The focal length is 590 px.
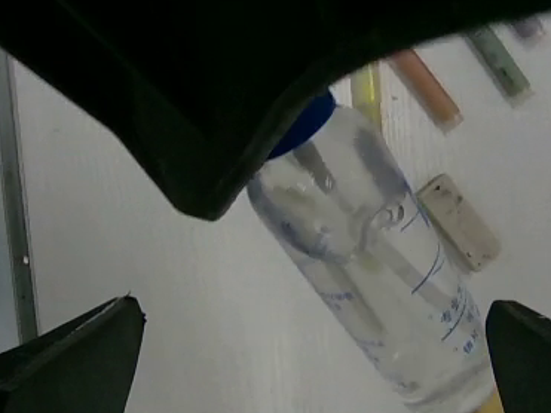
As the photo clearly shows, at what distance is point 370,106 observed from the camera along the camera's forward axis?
0.31 meters

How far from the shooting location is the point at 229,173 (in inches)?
4.24

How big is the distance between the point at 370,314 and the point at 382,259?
1.4 cm

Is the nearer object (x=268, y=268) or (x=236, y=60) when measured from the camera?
(x=236, y=60)

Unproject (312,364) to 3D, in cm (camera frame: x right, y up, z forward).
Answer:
(2.0, -8.3, 30.5)

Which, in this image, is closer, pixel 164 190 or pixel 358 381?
pixel 164 190

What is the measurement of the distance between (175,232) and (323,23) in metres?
0.25

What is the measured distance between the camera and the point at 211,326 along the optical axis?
300 millimetres

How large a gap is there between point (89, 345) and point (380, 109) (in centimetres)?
23.1

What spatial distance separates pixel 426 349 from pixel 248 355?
0.18 metres

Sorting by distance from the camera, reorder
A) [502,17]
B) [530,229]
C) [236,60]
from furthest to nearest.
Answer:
1. [530,229]
2. [236,60]
3. [502,17]

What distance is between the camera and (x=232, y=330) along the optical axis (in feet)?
0.99

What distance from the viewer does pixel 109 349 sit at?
0.425 feet

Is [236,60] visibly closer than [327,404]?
Yes

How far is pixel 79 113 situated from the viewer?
0.30 m

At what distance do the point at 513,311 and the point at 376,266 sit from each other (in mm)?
32

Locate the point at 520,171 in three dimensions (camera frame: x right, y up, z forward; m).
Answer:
(0.139, 0.020, 0.323)

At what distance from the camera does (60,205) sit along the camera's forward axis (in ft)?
0.96

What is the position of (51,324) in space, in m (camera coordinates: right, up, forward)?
(-0.110, -0.058, 0.292)

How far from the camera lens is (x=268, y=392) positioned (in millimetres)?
301

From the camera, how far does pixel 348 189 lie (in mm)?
121

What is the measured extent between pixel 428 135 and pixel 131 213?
0.533 feet

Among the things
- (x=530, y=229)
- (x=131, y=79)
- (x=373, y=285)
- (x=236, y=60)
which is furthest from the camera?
(x=530, y=229)
